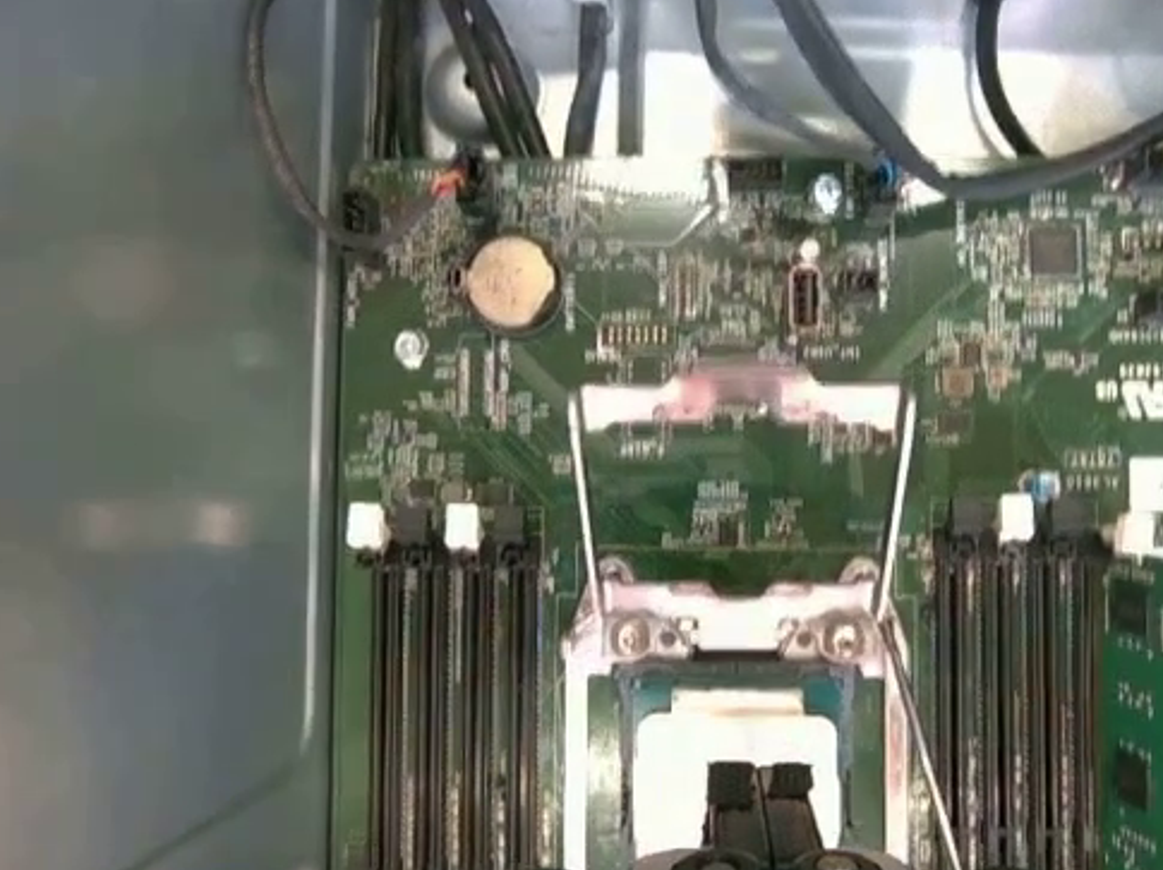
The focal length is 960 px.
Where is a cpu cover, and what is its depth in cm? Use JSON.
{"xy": [742, 387], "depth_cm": 21.2}
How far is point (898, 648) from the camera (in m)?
0.207
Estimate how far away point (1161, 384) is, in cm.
21.3
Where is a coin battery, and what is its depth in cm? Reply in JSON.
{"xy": [511, 281], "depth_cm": 21.1}
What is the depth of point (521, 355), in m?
0.216
